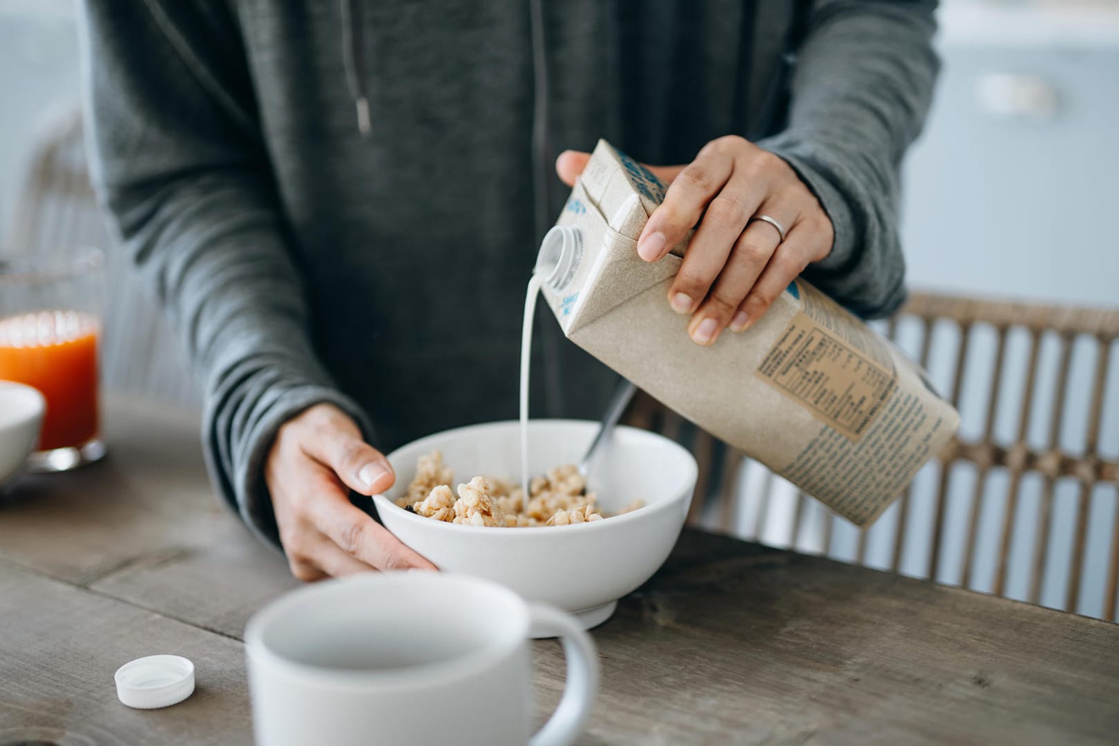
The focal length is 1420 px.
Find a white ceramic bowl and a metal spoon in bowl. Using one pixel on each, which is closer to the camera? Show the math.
White ceramic bowl: at (555, 549), depth ≈ 60.5 cm
Metal spoon in bowl: at (608, 423), depth ≈ 72.0 cm
Compare the depths: 60.5 < 72.0
Answer: white ceramic bowl
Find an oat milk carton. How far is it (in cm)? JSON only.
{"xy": [744, 376], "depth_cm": 64.1}
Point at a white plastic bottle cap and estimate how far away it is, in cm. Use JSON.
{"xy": [155, 681], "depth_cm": 61.7}
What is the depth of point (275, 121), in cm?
91.2
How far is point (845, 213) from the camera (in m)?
0.686
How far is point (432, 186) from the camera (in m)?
0.928
